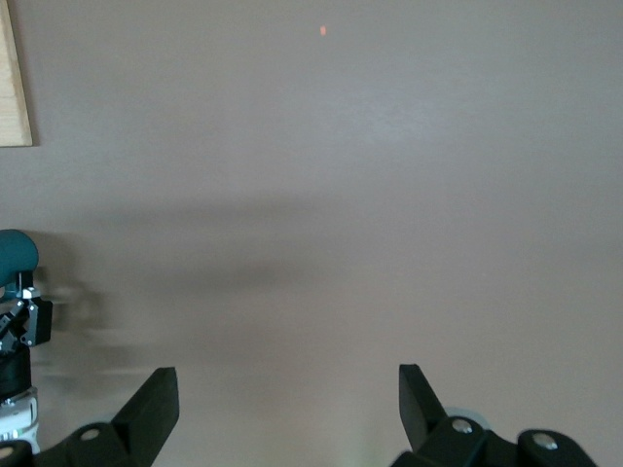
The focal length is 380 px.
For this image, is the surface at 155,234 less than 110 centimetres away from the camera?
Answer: yes
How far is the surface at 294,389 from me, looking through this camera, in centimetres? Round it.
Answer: 59 centimetres
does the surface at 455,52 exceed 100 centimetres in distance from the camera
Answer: no
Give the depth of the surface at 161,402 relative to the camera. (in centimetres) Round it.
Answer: 13 centimetres
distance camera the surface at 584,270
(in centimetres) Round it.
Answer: 54 centimetres
